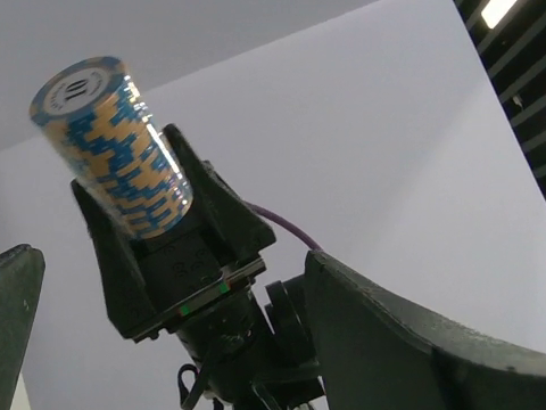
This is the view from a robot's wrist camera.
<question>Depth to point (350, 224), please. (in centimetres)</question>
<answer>Somewhere near 86.9 centimetres.</answer>
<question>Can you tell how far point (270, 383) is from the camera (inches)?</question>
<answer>12.7 inches from the camera.</answer>
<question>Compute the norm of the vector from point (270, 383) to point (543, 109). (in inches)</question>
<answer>They're about 114.6 inches apart.</answer>
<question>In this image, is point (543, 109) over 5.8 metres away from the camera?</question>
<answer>No.</answer>
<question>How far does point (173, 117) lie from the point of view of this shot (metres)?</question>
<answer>Looks like 0.898 metres.</answer>
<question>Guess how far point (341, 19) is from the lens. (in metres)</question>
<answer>Around 0.951 metres.</answer>
